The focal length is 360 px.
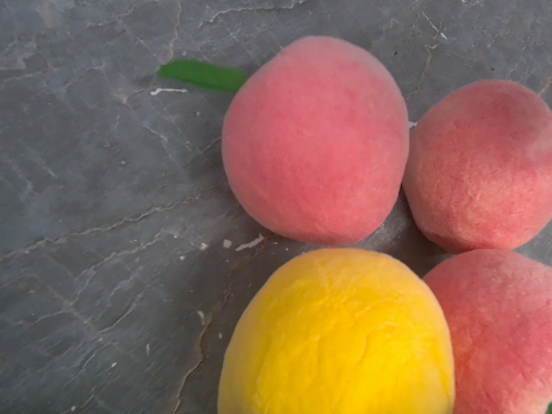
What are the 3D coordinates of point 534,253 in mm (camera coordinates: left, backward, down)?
(-174, -215, 29)

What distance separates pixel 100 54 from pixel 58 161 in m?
0.050

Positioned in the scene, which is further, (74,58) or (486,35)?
(486,35)

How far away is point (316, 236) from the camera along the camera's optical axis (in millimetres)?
133

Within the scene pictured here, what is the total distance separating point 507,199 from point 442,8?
0.186m

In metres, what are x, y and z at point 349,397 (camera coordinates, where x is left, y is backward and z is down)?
(-0.017, -0.079, 0.042)

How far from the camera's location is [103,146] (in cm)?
16.3

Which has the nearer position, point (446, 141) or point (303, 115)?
point (303, 115)

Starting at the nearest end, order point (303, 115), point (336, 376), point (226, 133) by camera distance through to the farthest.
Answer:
1. point (336, 376)
2. point (303, 115)
3. point (226, 133)

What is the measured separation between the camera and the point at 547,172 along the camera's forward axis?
0.138 m

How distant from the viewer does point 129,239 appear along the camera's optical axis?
152 millimetres

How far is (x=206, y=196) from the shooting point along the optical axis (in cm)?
16.7

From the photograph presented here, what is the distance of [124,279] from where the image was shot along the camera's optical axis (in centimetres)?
14.7

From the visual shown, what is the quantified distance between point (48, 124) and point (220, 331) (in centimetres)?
10.1

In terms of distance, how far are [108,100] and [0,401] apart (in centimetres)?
11.1

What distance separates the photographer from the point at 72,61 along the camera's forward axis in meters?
0.172

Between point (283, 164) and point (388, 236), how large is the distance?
0.306 ft

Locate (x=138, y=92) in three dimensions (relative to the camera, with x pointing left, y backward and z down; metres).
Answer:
(0.058, -0.175, -0.045)

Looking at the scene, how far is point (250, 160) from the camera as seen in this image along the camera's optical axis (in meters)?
0.125

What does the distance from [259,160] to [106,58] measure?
96 millimetres

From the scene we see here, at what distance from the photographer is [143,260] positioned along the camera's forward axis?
15.1 centimetres

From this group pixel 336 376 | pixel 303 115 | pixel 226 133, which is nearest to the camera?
pixel 336 376
